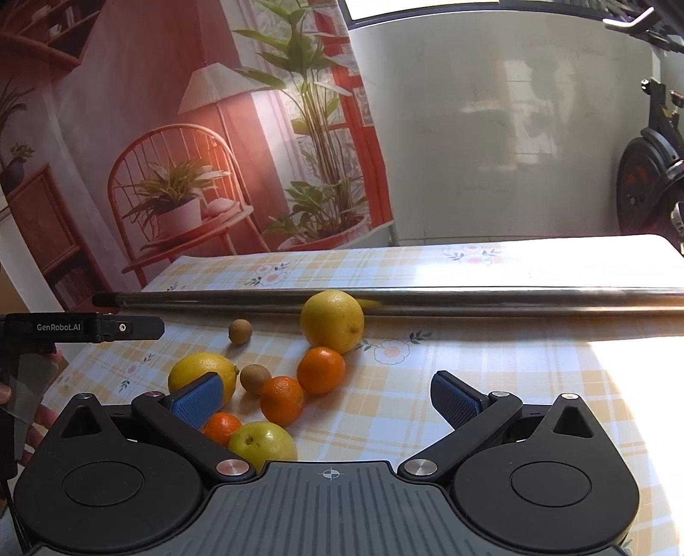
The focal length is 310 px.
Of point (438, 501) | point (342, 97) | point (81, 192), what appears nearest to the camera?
point (438, 501)

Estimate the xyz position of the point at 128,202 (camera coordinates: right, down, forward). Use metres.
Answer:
(-0.591, -0.284, 0.786)

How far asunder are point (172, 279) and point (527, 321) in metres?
0.57

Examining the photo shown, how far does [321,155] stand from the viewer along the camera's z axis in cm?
97.3

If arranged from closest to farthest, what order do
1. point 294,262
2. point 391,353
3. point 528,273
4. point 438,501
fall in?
point 438,501
point 391,353
point 528,273
point 294,262

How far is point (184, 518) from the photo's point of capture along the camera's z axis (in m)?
0.04

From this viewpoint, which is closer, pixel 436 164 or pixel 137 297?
pixel 137 297

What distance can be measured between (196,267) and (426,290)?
44.8cm

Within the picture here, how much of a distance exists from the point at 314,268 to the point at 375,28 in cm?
111.7

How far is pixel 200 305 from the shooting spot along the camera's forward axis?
16.03 inches

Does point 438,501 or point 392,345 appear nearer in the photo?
point 438,501

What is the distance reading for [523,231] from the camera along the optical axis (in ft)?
3.93

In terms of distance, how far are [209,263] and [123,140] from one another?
0.55m

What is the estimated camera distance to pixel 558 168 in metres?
0.97

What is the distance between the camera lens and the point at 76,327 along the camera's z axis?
0.16 m

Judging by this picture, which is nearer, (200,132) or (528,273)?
(528,273)

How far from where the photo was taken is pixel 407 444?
0.20 metres

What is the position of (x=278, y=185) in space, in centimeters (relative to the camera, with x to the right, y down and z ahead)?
(-15.5, -35.9, 96.7)

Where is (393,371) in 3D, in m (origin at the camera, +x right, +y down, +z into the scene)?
(0.054, 0.060, 0.254)

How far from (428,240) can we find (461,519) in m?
1.45

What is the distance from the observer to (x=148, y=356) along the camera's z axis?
368mm

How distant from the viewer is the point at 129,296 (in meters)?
0.49

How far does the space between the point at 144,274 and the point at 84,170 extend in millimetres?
396
